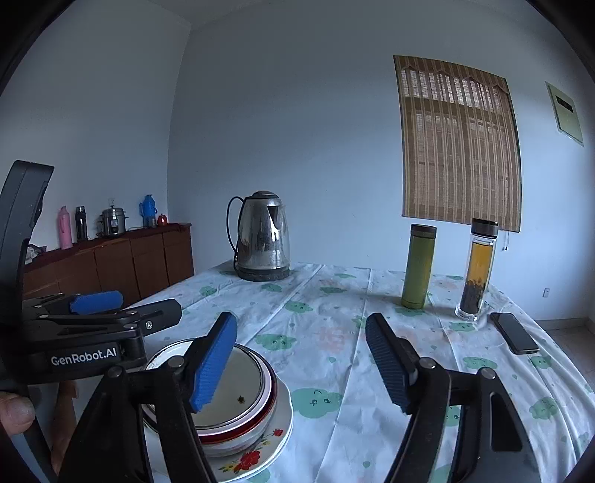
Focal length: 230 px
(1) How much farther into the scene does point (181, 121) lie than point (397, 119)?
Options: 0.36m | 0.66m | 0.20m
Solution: 0.66m
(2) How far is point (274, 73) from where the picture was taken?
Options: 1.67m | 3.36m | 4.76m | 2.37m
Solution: 1.67m
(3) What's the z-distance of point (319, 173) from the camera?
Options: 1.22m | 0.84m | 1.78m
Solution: 1.78m
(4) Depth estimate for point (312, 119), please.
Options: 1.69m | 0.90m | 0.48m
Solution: 1.69m
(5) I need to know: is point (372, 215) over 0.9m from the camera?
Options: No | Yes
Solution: Yes
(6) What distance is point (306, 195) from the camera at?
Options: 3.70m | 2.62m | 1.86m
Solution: 1.86m
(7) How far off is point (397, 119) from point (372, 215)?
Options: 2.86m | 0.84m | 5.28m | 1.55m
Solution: 0.84m
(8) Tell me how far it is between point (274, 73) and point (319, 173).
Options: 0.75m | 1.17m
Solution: 1.17m
